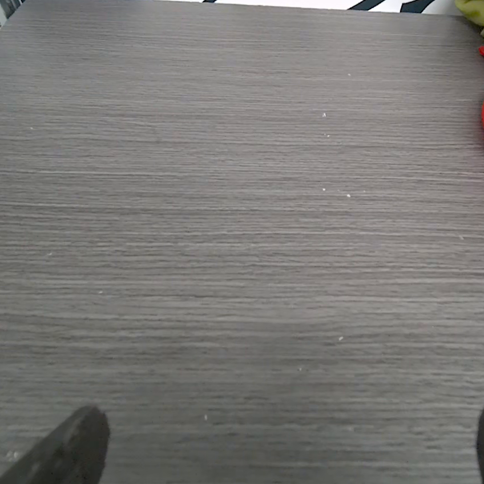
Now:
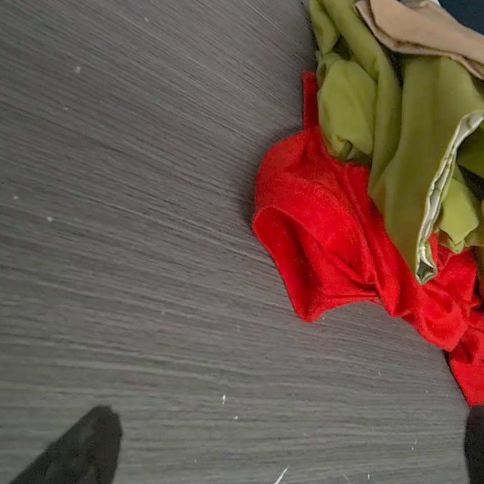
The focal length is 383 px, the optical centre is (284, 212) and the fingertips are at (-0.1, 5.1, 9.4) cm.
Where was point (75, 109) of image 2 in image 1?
[333, 134]
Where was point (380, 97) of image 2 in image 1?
out of view
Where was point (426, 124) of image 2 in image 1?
out of view
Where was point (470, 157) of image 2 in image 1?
out of view
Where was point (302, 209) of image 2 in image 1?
out of view
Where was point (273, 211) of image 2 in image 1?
out of view
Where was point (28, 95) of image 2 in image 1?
[306, 136]
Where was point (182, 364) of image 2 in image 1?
out of view
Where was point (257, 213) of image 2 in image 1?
out of view
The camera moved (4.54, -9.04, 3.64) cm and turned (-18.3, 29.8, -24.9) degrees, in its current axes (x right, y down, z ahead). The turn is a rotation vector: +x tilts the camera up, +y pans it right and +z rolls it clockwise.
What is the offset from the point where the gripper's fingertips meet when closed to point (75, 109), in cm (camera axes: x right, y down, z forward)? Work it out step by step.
In image 1: (333, 134)
Lens distortion: small
With the camera's turn undone = (333, 134) rotated by (18.3, -29.8, 24.9) degrees = (190, -27)
Shift in y = -27 - 109 = -136 px
Pixels from centre = -27 - 212 = -239 px
Depth = (focal length × move down - pixels from centre × move ahead) / shift = (383 × (-9.04) - (-239) × 3.64) / (-136) = (-3462.32 - (-869.96)) / (-136) = -2592.36 / (-136) = 19.1 cm
Right of the camera ≈ -10.5 cm
Down from the camera ≈ -4.8 cm
From the fingertips = (right, down, depth) - fingertips = (-10.5, -4.8, 19.1) - (-0.1, 5.1, 9.4) = (-10.4, -9.9, 9.7) cm
Would the fingertips close on that exact spot? no
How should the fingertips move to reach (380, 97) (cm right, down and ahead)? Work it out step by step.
In image 1: out of view, so can't triangulate
Depth by eye ≈ 25.4 cm
Right of the camera ≈ 6.4 cm
Down from the camera ≈ -7.1 cm
From the fingertips = (right, down, depth) - fingertips = (6.4, -7.1, 25.4) - (-0.1, 5.1, 9.4) = (6.5, -12.2, 16.0) cm
Would the fingertips close on that exact spot? no
